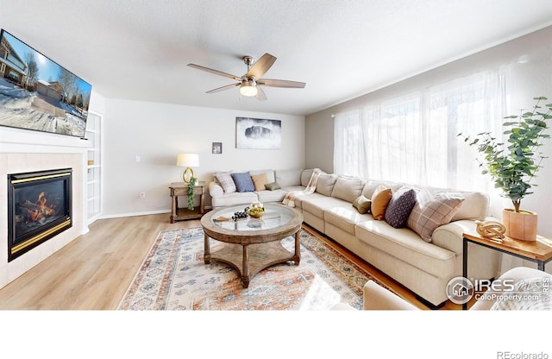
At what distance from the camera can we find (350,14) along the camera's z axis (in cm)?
155

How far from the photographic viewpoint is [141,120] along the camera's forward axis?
4055 mm

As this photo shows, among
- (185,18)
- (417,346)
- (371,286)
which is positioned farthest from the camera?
(185,18)

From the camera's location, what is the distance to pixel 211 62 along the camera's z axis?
91.8 inches

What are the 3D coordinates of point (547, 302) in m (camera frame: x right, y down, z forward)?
(0.76, 0.34, 0.57)

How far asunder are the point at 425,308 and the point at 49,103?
422cm

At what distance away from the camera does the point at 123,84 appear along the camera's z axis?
3.09 metres

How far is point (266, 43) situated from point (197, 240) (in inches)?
102

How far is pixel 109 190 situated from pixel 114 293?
294 cm

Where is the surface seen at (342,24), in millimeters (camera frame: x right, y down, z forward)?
(545, -1262, 1674)

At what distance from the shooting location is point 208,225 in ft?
6.59

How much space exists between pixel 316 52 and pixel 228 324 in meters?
2.39

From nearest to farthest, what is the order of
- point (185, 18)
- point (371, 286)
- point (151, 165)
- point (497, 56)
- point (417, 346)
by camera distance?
point (417, 346) → point (371, 286) → point (185, 18) → point (497, 56) → point (151, 165)

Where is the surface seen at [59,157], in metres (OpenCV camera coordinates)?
(-2.76, -0.28, 2.61)

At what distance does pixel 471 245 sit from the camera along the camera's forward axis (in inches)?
65.1

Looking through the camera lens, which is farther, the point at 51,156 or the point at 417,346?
the point at 51,156

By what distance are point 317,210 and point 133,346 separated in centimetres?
278

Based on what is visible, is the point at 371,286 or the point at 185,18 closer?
the point at 371,286

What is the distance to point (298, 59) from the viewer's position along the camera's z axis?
7.46 ft

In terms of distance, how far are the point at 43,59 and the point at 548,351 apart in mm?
3857

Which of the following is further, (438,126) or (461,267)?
(438,126)

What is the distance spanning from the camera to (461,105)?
2.23 metres

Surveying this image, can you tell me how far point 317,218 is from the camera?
3.14 metres
